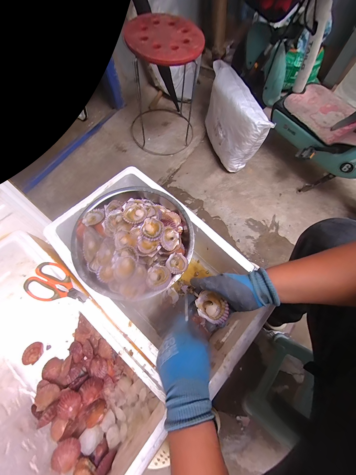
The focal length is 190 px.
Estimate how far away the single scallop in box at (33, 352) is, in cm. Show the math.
Edges: (40, 342), (24, 365)
Physical span ≈ 10.1 cm
Apparent span = √((40 − 24)² + (365 − 342)²) = 28 px
Depth = focal length × physical span / apparent span = 190 × 10.1 / 28 = 68.5 cm
